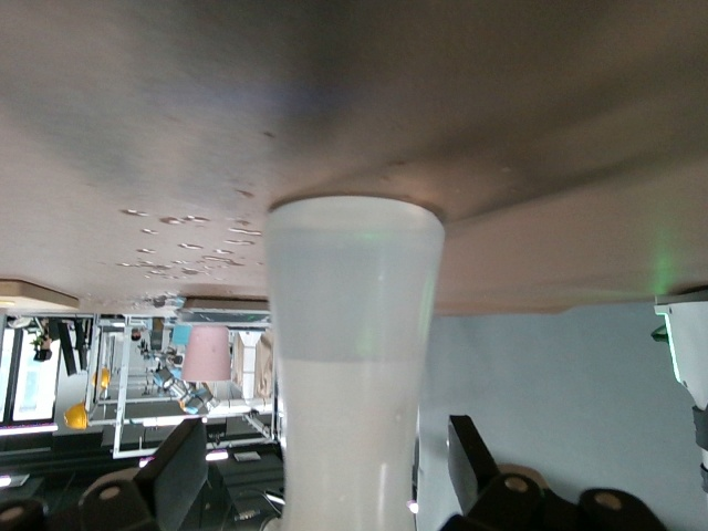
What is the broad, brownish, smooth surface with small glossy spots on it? A tabletop.
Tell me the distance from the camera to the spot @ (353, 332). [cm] Depth: 13.9cm.
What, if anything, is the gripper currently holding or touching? Nothing, as far as is visible.
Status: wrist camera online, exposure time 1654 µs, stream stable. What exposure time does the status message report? 1654 µs
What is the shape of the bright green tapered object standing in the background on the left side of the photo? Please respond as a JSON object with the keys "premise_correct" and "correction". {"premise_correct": false, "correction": "The tapered object in the background on the left is pink, not bright green."}
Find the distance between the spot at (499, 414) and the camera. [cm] 172.4cm or so.
